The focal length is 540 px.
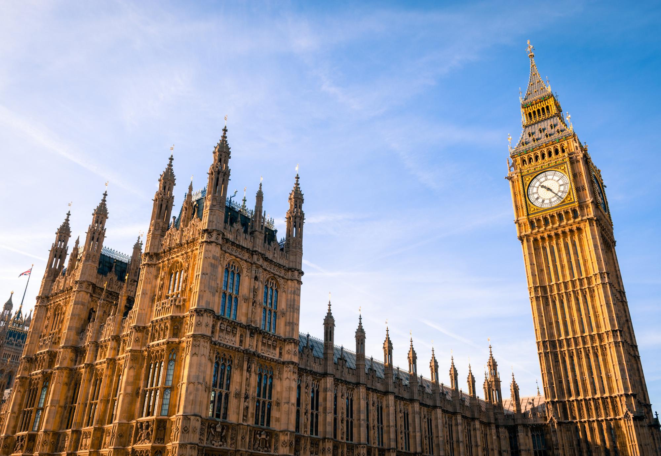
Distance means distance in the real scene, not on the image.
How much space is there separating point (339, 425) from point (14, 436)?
27231 millimetres

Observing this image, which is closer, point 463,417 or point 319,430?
point 319,430

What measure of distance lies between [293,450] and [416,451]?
17.1m

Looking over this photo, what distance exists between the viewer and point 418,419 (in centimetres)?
5209

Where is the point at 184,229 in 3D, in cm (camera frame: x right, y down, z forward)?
(-1118, 11, 4116)

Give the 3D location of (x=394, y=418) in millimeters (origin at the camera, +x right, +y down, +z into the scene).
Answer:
(5932, 17552, 49469)

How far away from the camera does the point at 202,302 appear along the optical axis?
3641 cm

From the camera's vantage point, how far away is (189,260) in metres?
39.6

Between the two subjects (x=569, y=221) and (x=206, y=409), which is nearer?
(x=206, y=409)

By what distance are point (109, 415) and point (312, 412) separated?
592 inches

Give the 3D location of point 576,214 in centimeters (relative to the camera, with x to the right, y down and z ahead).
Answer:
(3286, -179, 7150)

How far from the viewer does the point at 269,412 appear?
38.6 meters

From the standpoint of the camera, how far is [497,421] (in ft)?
217

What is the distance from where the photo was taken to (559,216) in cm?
7281

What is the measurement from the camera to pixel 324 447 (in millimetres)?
41375

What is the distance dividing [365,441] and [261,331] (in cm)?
1410

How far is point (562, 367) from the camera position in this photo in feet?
217

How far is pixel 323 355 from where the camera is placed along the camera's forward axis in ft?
150

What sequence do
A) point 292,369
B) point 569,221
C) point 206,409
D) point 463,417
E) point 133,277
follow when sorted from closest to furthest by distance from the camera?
point 206,409, point 292,369, point 133,277, point 463,417, point 569,221

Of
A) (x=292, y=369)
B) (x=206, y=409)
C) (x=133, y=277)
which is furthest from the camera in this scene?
(x=133, y=277)

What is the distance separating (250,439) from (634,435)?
147 ft

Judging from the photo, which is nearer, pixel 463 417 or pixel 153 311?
pixel 153 311

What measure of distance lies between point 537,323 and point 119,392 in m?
52.7
